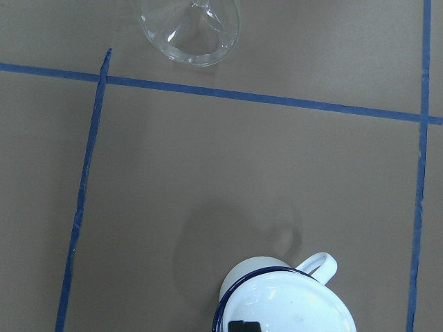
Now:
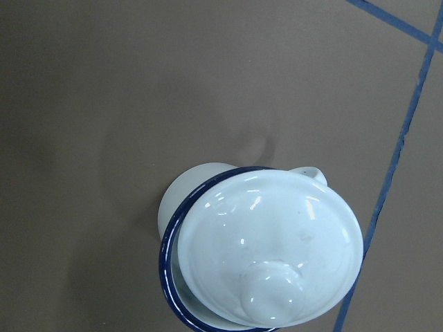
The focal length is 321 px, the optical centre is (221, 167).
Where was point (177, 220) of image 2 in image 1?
[218, 315]
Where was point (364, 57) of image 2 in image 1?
[361, 148]
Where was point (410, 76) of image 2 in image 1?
[410, 151]
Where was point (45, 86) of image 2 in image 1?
[133, 227]
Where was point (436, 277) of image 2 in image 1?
out of view
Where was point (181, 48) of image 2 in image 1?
[215, 180]
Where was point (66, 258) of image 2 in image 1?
out of view
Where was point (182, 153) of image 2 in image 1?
[229, 254]
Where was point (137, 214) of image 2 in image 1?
[204, 306]
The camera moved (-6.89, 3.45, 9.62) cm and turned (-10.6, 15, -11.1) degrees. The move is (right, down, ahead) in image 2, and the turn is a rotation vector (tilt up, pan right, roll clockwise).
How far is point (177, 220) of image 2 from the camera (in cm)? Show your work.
Same point in image 1: (218, 315)
Lens distortion: small
Corrected for the turn = (218, 315) rotated by (10.6, -15, 11.1) degrees = (112, 242)
Parallax in x = 112 − 177 = -65 px
Pixels from centre = 112 − 221 = -109 px
Depth = (focal length × move right − pixels from centre × move ahead) ÷ parallax = (321 × (-6.89) − (-109) × 9.62) ÷ (-65) = (-2211.69 − (-1048.58)) ÷ (-65) = -1163.11 ÷ (-65) = 17.9 cm
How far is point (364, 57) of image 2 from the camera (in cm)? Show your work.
Same point in image 1: (361, 148)
Lens distortion: small
Corrected for the turn = (361, 148) rotated by (10.6, -15, 11.1) degrees = (278, 109)
Parallax in x = 278 − 364 = -86 px
Pixels from centre = 278 − 221 = 57 px
Depth = (focal length × move right − pixels from centre × move ahead) ÷ parallax = (321 × (-6.89) − 57 × 9.62) ÷ (-86) = (-2211.69 − 548.34) ÷ (-86) = -2760.03 ÷ (-86) = 32.1 cm
